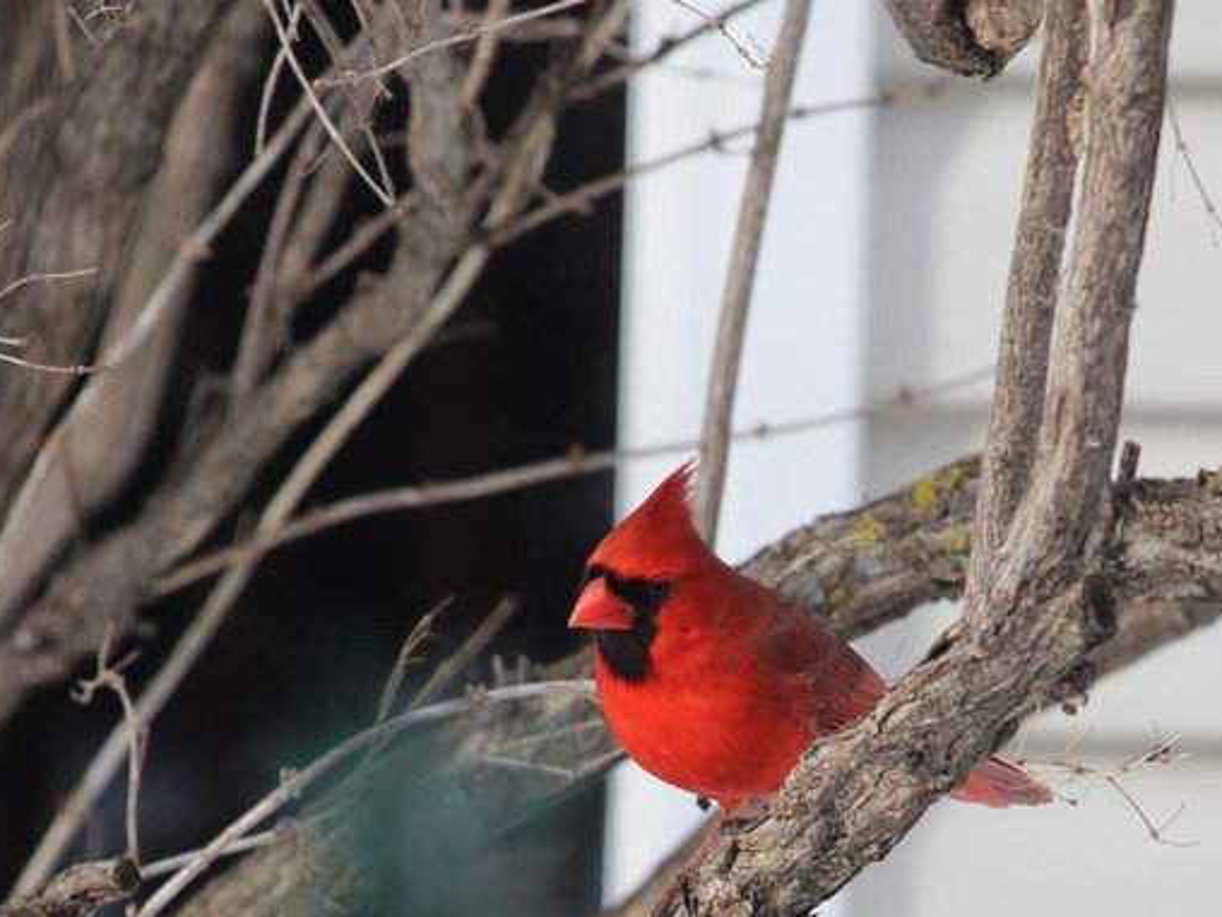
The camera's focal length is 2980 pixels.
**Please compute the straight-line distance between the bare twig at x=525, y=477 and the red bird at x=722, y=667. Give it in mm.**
approx. 180 millimeters

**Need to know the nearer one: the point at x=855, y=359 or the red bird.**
the red bird

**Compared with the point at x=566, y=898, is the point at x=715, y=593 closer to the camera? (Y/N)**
Y

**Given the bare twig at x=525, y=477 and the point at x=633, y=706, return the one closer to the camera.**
the point at x=633, y=706

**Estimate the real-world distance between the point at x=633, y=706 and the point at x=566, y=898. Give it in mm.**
approx. 353 millimeters

